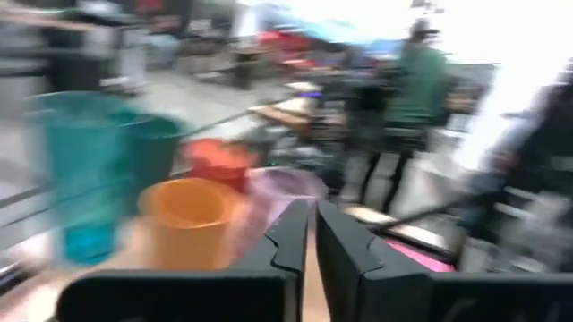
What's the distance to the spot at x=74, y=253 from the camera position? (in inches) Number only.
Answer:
11.0
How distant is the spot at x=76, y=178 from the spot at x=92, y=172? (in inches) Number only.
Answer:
0.5
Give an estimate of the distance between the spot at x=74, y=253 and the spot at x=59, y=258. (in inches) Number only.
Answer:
0.6
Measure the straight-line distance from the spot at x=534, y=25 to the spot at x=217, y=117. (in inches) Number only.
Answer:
153.8
